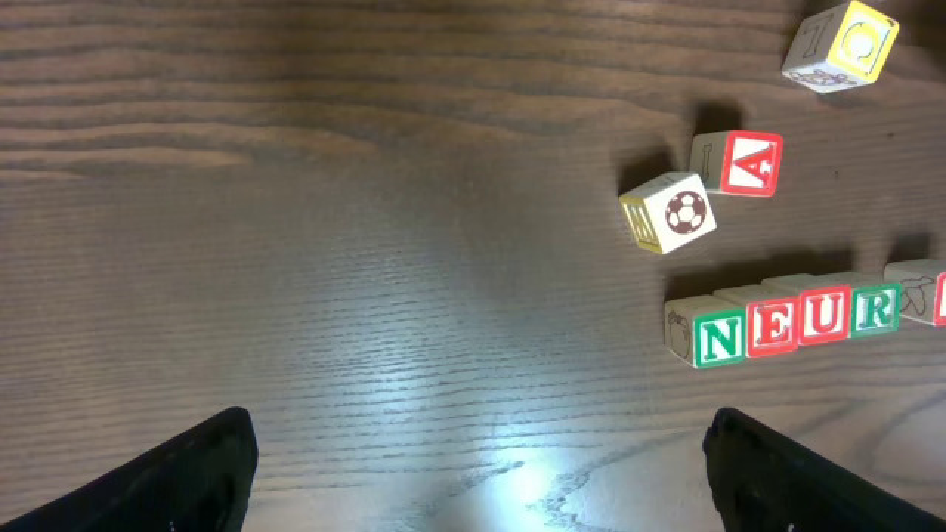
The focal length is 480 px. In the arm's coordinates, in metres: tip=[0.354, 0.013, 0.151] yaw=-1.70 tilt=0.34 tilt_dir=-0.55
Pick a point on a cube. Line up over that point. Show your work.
Cube: at (846, 37)
Where the gripper would land: (430, 286)
Error right in the image ≈ 0.196 m
Error up in the image ≈ 0.125 m
Image right, in the arm's axes = (cos(yaw), sin(yaw)) = (cos(-1.70), sin(-1.70)) = (-0.129, -0.992)
Image up, in the arm's axes = (-sin(yaw), cos(yaw)) = (0.992, -0.129)
Move = error right × image right + error up × image up = 0.196 × (-0.129, -0.992) + 0.125 × (0.992, -0.129) = (0.099, -0.211) m
Target = tip + move = (0.354, 0.013) + (0.099, -0.211) = (0.453, -0.198) m
Distance to move = √(0.099² + (-0.211)²) = 0.233 m
Lined up before moving (within 0.02 m)? 0.233 ≥ 0.02, so no
